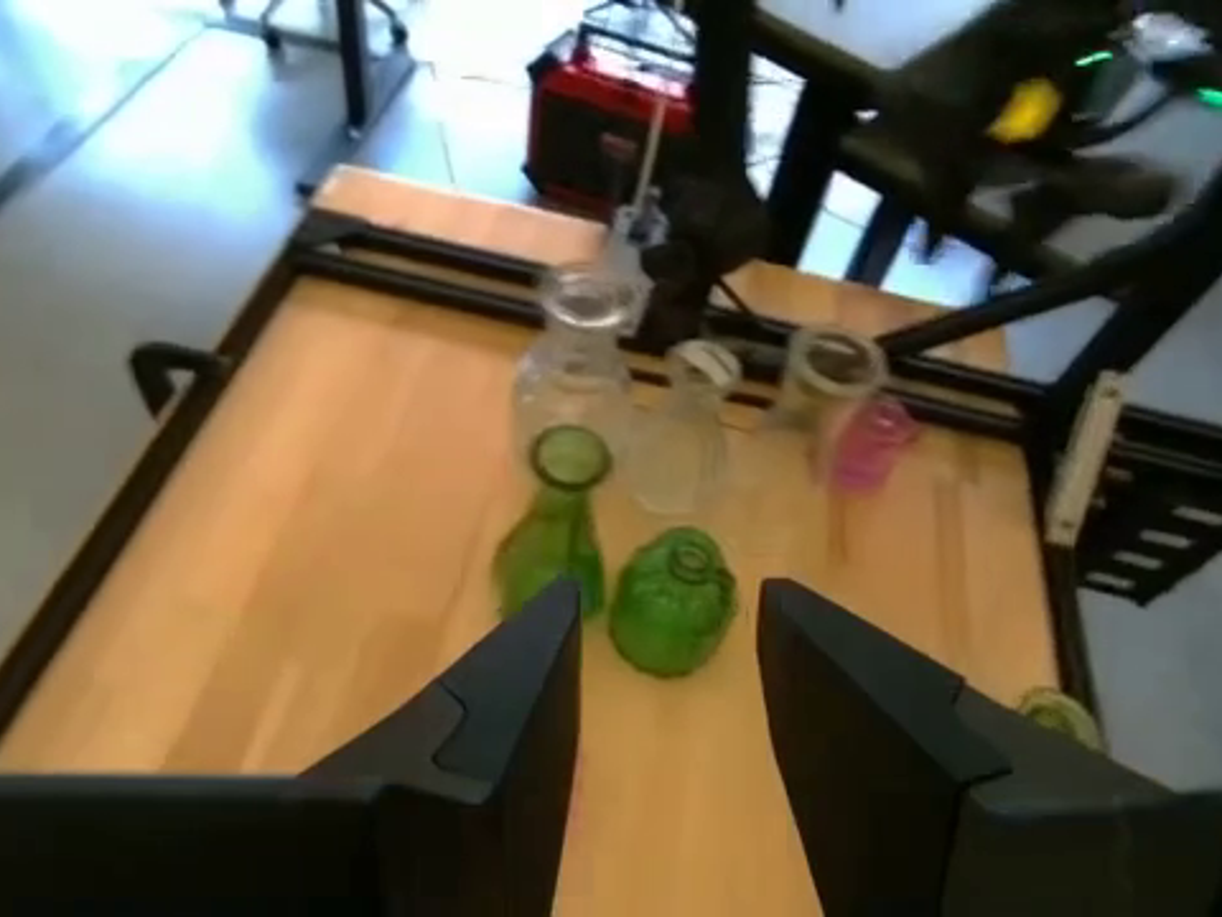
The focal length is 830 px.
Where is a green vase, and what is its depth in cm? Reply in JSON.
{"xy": [675, 584], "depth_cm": 40.7}
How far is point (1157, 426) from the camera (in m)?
0.783
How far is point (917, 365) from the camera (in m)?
0.800
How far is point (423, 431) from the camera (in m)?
0.705
